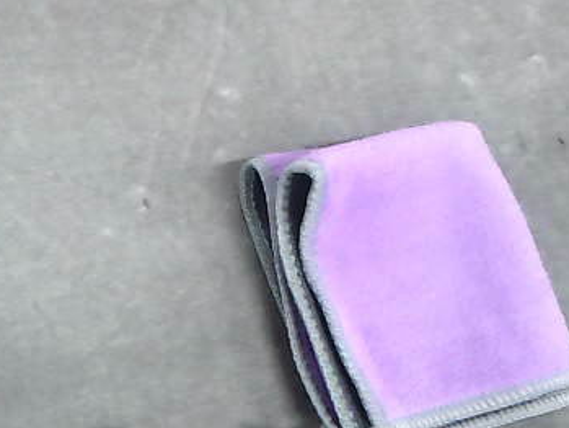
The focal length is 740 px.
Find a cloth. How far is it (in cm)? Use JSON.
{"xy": [423, 283], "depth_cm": 29.4}
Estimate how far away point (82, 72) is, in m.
0.32
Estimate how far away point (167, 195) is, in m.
0.31
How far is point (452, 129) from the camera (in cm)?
31.9
